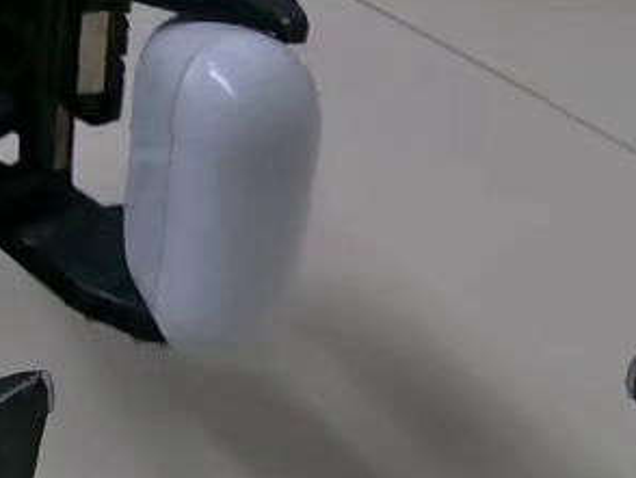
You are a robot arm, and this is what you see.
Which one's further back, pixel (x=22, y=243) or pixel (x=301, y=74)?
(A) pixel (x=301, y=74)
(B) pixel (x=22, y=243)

(B)

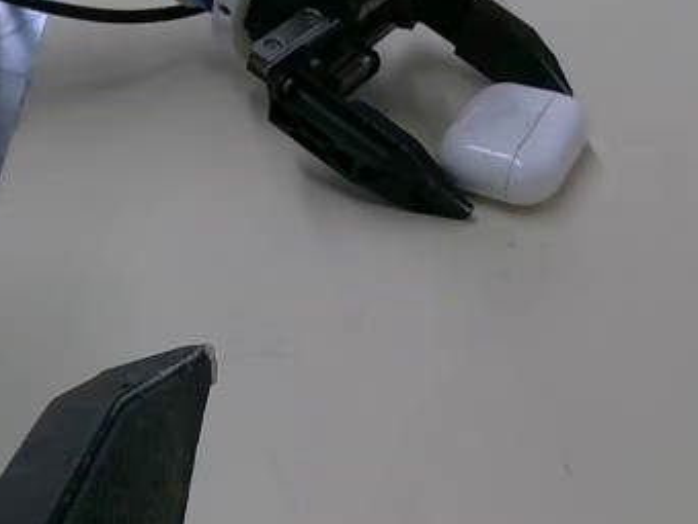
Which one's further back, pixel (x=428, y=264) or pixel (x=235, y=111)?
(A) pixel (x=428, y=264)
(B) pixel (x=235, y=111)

(B)

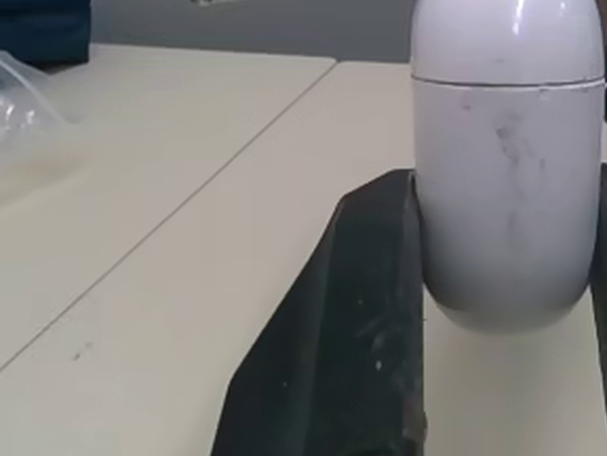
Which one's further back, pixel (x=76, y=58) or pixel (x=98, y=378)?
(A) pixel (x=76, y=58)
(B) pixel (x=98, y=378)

(A)

